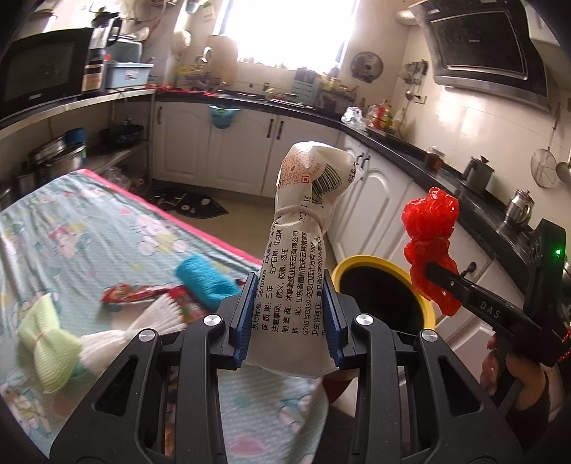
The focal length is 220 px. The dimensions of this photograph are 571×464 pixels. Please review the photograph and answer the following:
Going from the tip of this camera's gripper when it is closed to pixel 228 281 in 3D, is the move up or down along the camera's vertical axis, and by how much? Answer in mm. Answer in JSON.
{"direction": "down", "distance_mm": 33}

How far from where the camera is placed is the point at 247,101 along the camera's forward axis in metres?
1.179

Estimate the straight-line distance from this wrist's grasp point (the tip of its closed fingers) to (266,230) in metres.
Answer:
1.293

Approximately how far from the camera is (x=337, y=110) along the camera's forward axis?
160.4cm

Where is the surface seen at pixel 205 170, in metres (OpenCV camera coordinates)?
(-0.558, -0.392, 1.424)

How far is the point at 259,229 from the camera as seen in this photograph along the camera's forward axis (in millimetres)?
1409

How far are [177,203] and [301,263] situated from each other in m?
1.483

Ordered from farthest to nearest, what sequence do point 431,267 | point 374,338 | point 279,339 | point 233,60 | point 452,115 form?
point 233,60
point 452,115
point 431,267
point 279,339
point 374,338

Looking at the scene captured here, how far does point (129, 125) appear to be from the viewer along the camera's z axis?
108.0 cm

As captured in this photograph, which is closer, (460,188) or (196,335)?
(196,335)

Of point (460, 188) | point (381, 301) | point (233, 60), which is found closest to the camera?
point (381, 301)

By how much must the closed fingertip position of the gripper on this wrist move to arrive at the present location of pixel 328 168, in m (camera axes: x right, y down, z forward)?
(0.029, -0.074, 0.011)

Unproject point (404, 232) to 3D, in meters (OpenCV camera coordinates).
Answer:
(0.388, 0.017, 0.642)

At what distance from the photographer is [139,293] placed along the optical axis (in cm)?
22.2

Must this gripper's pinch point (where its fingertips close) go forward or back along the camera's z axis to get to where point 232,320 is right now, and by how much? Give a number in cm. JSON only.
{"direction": "back", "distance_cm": 5.2}

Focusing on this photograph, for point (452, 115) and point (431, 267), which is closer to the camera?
point (431, 267)

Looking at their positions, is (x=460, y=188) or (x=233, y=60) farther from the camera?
(x=233, y=60)

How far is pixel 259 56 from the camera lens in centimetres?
145.6

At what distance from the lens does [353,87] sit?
5.133 feet

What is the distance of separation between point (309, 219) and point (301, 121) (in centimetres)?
132.7

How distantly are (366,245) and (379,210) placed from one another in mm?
159

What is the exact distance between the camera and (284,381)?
0.202 meters

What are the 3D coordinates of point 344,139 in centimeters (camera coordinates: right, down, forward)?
(36.8, -54.4, 126.0)

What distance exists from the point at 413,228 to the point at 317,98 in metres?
1.790

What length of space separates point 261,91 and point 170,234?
1.708 metres

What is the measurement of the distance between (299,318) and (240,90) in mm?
1959

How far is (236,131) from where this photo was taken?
4.212 ft
